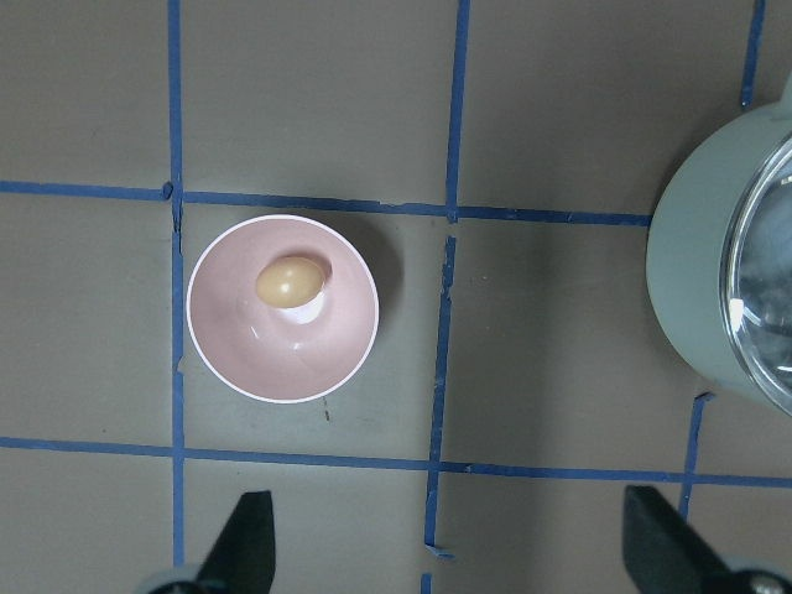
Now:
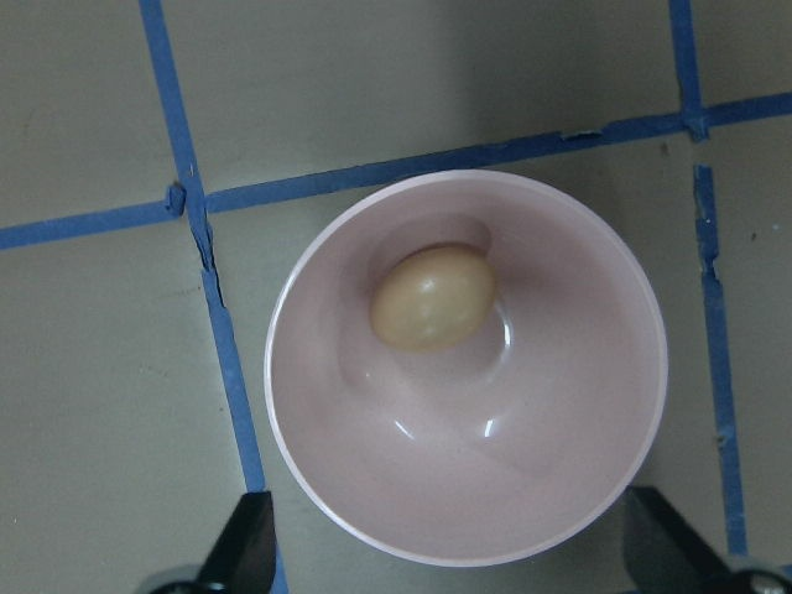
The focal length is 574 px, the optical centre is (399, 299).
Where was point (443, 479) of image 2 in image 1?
[275, 368]
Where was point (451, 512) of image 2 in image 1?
[271, 382]
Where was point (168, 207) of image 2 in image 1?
[161, 194]
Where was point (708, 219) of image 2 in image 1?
[449, 265]
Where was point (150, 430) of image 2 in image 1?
[126, 311]
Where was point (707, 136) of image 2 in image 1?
[456, 221]
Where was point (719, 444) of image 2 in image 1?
[434, 387]
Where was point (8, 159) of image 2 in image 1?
[80, 147]
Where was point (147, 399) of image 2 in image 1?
[128, 294]
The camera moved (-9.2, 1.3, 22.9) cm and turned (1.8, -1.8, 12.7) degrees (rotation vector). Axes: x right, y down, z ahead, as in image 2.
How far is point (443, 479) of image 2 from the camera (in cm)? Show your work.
Same point in image 1: (275, 368)
Lens distortion: small
With the camera's turn undone = (275, 368) rotated by (-1.8, 1.8, -12.7) degrees = (313, 409)
Parallax in x = 313 - 443 = -130 px
Pixels from centre = 313 - 399 = -86 px
Depth = (focal length * move right - pixels from centre * move ahead) / parallax = (574 * (-9.2) - (-86) * 22.9) / (-130) = (-5280.8 - (-1969.4)) / (-130) = -3311.4 / (-130) = 25.5 cm
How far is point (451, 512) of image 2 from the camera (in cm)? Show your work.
Same point in image 1: (271, 382)
Lens distortion: small
With the camera's turn undone = (271, 382) rotated by (-1.8, 1.8, -12.7) degrees = (312, 424)
Parallax in x = 312 - 451 = -139 px
Pixels from centre = 312 - 399 = -87 px
Depth = (focal length * move right - pixels from centre * move ahead) / parallax = (574 * (-9.2) - (-87) * 22.9) / (-139) = (-5280.8 - (-1992.3)) / (-139) = -3288.5 / (-139) = 23.7 cm
